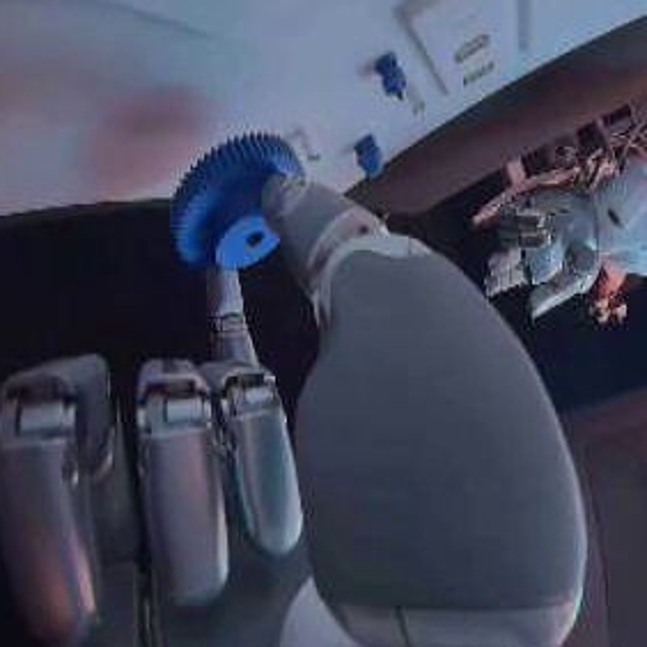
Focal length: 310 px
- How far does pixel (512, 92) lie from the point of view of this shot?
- Somewhere near 24.7 cm.
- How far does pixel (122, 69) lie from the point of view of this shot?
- Somewhere near 8.4 cm.
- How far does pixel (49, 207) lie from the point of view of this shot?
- Somewhere near 11.9 cm.
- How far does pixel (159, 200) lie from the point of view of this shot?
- Somewhere near 17.9 cm.
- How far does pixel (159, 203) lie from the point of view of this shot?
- Somewhere near 18.0 cm.
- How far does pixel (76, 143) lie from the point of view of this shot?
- Somewhere near 9.9 cm.
